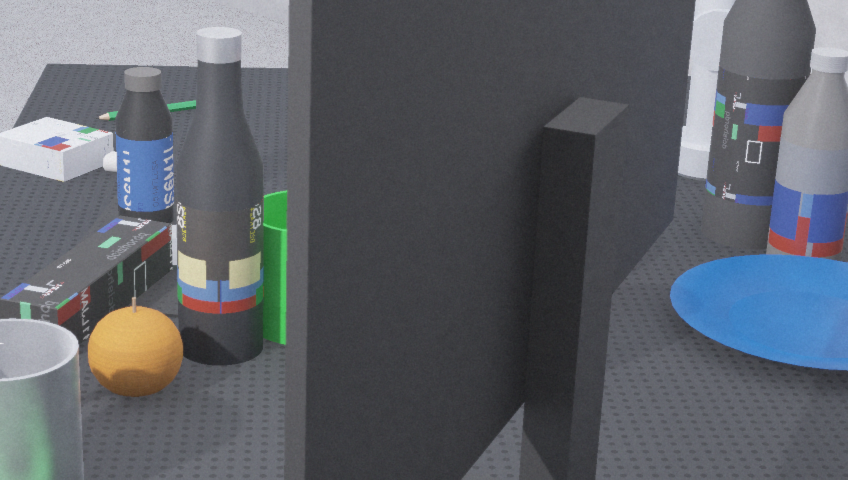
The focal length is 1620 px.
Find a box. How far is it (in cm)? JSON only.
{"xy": [95, 276], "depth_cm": 116.7}
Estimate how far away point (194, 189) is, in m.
1.091
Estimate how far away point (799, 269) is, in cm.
131.3
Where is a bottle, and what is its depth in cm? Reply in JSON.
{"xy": [144, 149], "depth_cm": 134.1}
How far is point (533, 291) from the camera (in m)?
0.780
